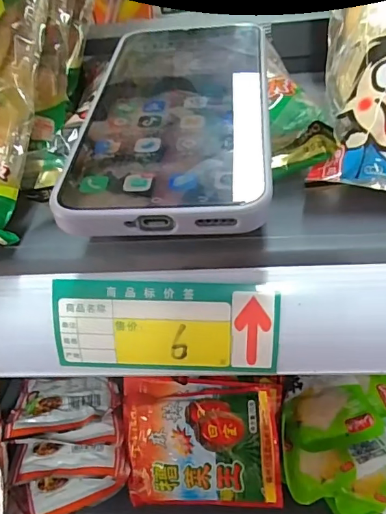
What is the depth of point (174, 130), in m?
0.186
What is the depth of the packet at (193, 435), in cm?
37.7
